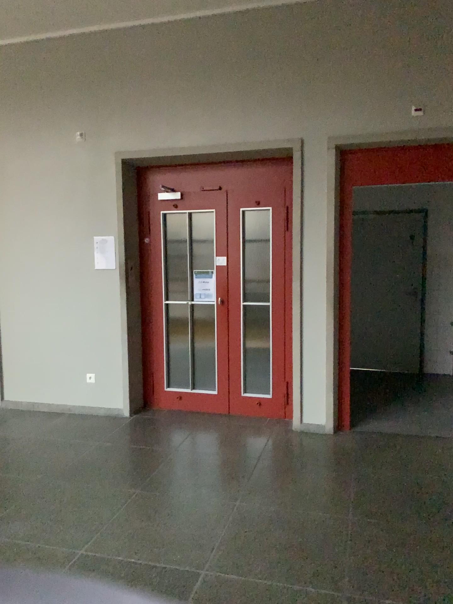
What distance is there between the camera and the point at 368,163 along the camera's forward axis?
13.5ft

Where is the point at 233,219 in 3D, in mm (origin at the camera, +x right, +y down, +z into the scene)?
(74, -698, 4598)

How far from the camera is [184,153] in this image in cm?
442

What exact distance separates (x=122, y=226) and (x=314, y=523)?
120 inches

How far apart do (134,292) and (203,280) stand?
2.16ft

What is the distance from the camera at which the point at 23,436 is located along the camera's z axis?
13.7 feet

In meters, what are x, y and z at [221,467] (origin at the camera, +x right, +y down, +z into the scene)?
(-0.03, 1.23, 3.57)

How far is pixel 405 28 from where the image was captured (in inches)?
151

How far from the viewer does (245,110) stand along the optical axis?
4.24 metres

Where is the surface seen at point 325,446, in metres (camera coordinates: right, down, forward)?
(0.79, 1.19, 3.95)

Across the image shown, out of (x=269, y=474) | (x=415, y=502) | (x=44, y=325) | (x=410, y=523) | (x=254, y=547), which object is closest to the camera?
(x=254, y=547)

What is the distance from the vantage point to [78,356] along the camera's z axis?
488 centimetres

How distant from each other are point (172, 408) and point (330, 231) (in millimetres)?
2254

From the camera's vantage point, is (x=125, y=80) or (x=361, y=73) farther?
(x=125, y=80)

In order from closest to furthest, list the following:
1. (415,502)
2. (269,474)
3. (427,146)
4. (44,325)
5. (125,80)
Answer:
(415,502), (269,474), (427,146), (125,80), (44,325)

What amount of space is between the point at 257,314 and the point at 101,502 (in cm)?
223

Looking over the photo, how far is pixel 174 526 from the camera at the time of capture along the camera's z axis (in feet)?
9.24

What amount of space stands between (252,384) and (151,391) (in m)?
0.99

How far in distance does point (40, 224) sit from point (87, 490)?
8.86 ft

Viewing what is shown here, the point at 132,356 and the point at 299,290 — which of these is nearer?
the point at 299,290

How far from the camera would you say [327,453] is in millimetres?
3805

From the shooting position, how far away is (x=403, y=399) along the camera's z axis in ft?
16.4

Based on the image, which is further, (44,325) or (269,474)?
(44,325)
